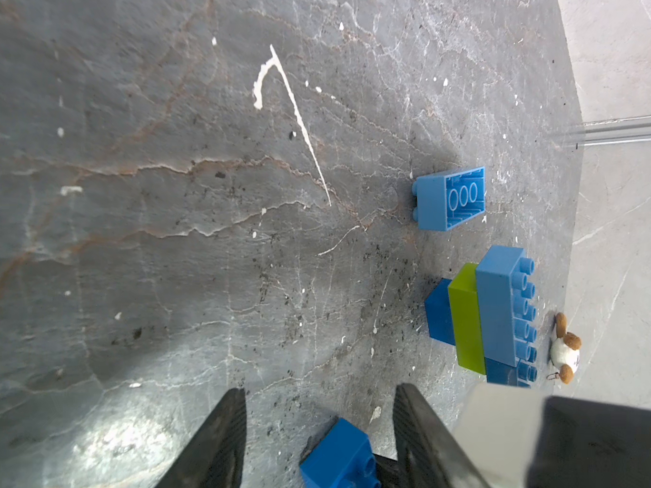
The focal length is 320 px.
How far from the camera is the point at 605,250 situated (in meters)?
0.677

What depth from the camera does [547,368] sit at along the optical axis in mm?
566

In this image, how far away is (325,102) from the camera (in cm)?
14.8

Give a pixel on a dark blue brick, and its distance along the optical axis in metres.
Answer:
(341,469), 0.158 metres

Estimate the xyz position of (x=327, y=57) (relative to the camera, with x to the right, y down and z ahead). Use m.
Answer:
(0.001, -0.082, 0.146)

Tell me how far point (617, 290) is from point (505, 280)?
67.3 centimetres

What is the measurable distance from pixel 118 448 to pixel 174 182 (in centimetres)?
8.0

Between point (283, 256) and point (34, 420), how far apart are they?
0.291 feet

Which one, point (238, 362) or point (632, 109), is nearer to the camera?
point (238, 362)

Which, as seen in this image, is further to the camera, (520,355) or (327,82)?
(520,355)

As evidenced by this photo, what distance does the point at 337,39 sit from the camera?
0.491 ft

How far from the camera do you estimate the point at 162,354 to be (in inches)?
4.24

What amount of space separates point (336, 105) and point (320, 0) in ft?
0.141

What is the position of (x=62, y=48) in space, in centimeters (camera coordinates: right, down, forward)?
(-7.0, -4.9, 8.1)

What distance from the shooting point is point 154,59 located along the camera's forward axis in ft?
0.317

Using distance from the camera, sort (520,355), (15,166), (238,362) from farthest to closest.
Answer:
(520,355), (238,362), (15,166)

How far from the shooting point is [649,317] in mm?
616

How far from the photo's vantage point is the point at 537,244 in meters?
0.456

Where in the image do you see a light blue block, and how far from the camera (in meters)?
[493, 310], 0.198 meters
